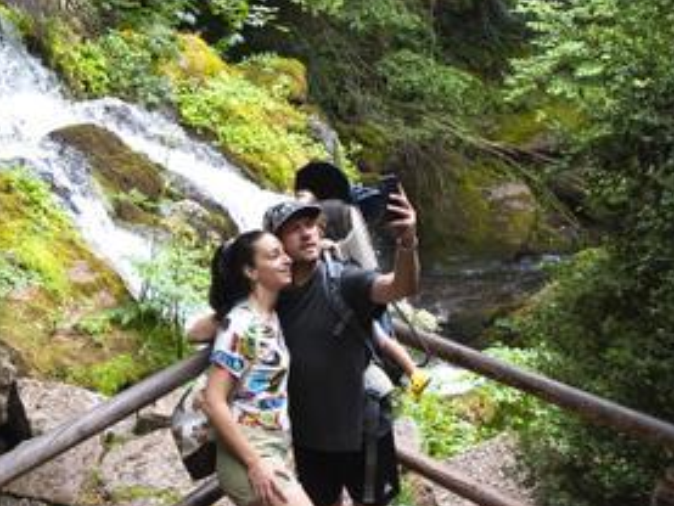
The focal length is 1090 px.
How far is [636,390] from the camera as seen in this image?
4.99 metres

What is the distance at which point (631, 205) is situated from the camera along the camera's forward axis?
5.09m

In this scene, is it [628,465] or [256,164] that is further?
[256,164]

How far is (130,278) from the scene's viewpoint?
990 cm

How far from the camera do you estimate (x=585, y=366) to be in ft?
17.3

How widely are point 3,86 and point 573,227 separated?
744 cm

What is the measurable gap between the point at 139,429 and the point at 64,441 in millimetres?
2947

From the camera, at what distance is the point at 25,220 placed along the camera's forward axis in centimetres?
979

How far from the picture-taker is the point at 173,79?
13.5m

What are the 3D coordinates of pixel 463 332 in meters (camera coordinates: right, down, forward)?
(1.36, 0.84, 12.17)

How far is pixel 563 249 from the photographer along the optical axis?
14.5 metres

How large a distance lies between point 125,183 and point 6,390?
4937 mm

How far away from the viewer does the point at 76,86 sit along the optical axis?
1264 cm

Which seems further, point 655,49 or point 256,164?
point 256,164

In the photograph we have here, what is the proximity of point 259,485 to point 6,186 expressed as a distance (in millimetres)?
7104

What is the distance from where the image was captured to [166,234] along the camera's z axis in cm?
1088

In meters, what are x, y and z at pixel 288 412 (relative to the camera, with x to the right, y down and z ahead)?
(-0.18, 0.57, 3.99)

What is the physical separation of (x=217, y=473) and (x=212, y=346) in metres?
0.45

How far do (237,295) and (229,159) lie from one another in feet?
29.8

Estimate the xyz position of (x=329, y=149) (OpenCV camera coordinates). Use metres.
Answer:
(-0.12, -1.40, 14.60)

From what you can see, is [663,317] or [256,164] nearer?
[663,317]
